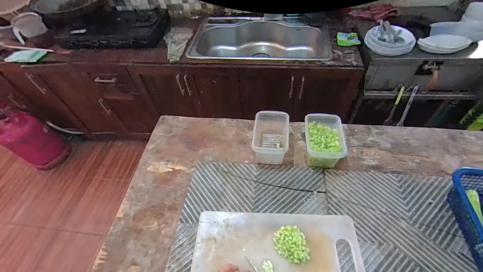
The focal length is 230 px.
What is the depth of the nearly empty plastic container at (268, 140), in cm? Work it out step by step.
Opposite edges: (270, 110), (270, 164)
Real size ~ 17.0 cm
Size in pixels = 164 - 110 = 54 px
Depth = focal length * real size / size in pixels = 230 * 17.0 / 54 = 72.4 cm
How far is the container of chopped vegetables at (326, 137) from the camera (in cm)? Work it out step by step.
Opposite edges: (326, 113), (326, 168)
Real size ~ 16.7 cm
Size in pixels = 168 - 113 = 55 px
Depth = focal length * real size / size in pixels = 230 * 16.7 / 55 = 69.8 cm
